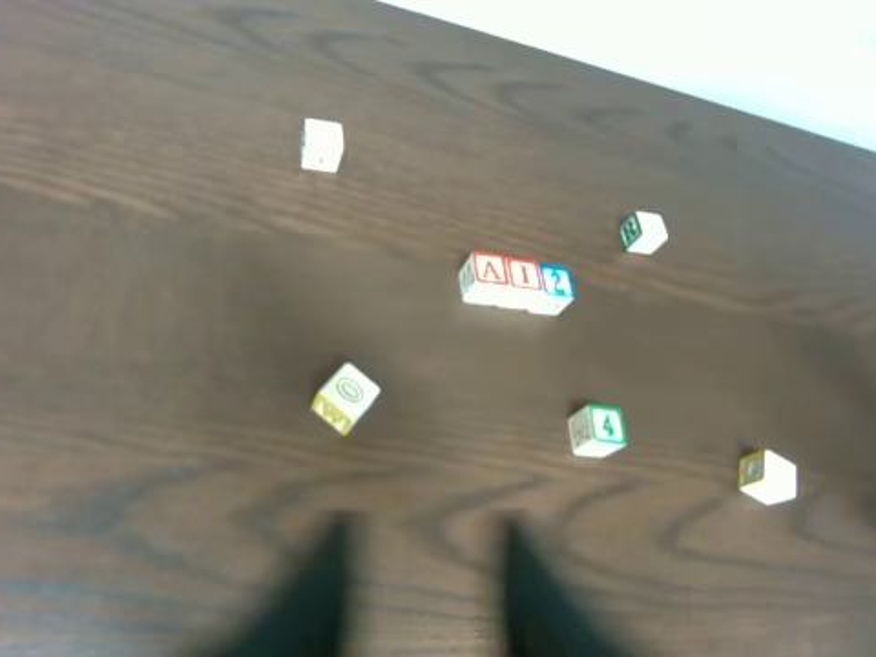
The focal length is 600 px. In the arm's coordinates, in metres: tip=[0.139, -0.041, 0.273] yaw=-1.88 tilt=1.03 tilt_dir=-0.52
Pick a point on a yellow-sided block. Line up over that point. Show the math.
Yellow-sided block: at (329, 411)
Going straight down, the gripper lands at: (244, 638)
Gap right in the image: about 0.032 m
Gap up in the image: about 0.134 m
Image right, in the arm's axes = (cos(yaw), sin(yaw)) = (cos(-1.88), sin(-1.88)) = (-0.304, -0.953)
Image up, in the arm's axes = (-sin(yaw), cos(yaw)) = (0.953, -0.304)
Move = gap right * image right + gap up * image up = 0.032 * (-0.304, -0.953) + 0.134 * (0.953, -0.304) = (0.118, -0.071) m
New position = tip + move = (0.139, -0.041) + (0.118, -0.071) = (0.257, -0.112) m
Distance to move = sqrt(0.118^2 + (-0.071)^2) = 0.138 m
Lined up already (within 0.02 m)? 0.138 >= 0.02, so no
